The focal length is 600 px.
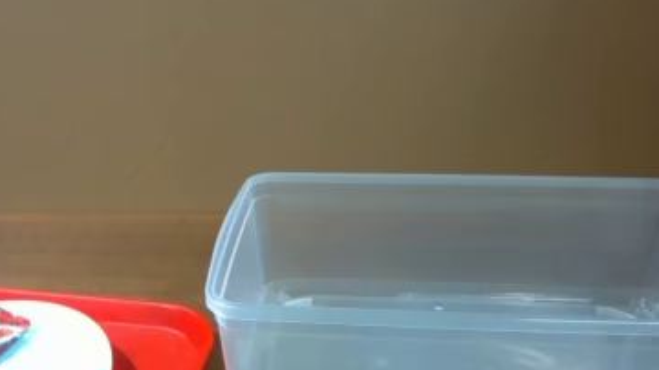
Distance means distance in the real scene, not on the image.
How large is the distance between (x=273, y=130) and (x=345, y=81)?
85mm

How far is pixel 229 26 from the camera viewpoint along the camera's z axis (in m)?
0.560

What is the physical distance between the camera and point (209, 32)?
562mm

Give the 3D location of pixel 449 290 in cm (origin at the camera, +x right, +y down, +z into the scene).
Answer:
(9.1, 8.2, 46.2)

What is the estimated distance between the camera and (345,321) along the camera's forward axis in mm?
273

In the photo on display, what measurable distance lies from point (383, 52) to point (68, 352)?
38.0 cm

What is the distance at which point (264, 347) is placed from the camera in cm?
28.2

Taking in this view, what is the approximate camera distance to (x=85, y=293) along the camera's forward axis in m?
0.470

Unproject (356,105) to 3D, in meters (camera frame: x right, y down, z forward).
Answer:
(0.024, -0.077, 0.591)

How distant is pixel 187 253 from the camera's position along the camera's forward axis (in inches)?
21.15

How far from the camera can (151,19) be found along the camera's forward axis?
55.5 cm

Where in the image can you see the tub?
(526, 304)

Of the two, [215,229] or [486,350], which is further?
[215,229]

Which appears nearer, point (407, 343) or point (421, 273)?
point (407, 343)

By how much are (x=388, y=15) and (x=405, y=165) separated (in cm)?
14.7

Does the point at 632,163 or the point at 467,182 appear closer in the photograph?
the point at 467,182

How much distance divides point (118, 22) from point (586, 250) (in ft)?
1.467

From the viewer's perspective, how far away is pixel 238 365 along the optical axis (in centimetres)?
29.0
